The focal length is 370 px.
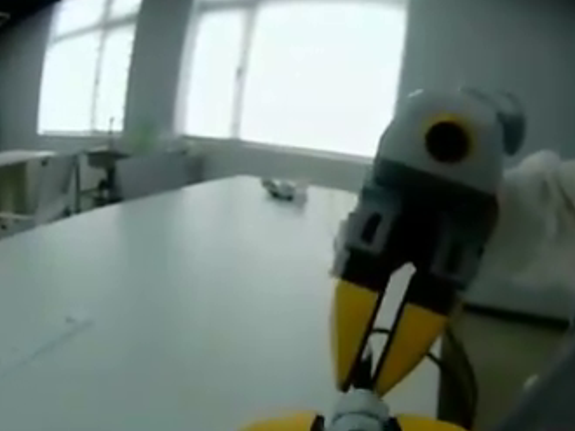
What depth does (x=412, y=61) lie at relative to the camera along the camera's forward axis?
82.31 inches

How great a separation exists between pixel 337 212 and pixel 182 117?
1.840 m

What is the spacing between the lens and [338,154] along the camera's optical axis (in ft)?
7.921

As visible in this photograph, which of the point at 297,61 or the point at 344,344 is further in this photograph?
the point at 297,61

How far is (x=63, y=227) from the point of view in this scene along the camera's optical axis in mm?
1028

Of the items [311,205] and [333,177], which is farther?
[333,177]

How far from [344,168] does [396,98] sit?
1.892ft

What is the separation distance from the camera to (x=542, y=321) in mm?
2017

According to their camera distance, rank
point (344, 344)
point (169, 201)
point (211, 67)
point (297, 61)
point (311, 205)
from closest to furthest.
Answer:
1. point (344, 344)
2. point (169, 201)
3. point (311, 205)
4. point (297, 61)
5. point (211, 67)

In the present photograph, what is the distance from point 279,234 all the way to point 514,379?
58.65 inches

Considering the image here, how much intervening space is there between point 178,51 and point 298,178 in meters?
1.450

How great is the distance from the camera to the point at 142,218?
118.5 cm

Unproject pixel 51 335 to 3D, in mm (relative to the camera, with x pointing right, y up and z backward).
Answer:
(-405, -183, -502)

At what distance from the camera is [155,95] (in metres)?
2.822

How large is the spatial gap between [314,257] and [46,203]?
1669 millimetres

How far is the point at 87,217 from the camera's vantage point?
3.775ft

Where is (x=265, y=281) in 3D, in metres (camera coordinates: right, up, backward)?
(-0.049, -0.143, -0.796)

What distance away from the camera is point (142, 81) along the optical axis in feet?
9.368

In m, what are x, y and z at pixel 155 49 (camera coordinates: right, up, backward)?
(-1.148, 1.387, -2.752)

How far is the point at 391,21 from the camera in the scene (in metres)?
2.113

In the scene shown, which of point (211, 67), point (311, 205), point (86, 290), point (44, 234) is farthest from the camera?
point (211, 67)

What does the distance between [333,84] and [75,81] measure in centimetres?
271.8

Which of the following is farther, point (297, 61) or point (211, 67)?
point (211, 67)
